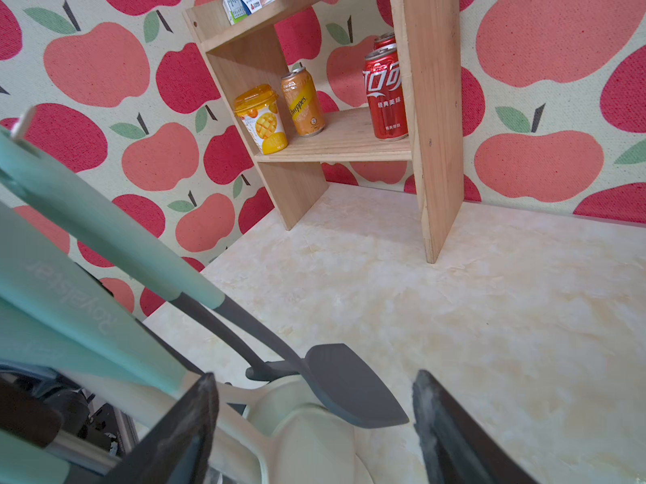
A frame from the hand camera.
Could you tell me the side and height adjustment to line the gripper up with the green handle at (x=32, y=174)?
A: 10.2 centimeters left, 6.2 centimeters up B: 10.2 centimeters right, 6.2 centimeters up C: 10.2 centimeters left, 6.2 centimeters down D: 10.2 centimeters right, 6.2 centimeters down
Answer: A
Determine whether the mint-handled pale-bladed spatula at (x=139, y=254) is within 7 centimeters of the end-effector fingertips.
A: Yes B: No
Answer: B
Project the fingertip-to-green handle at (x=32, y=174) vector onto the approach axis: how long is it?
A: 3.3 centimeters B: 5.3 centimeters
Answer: A
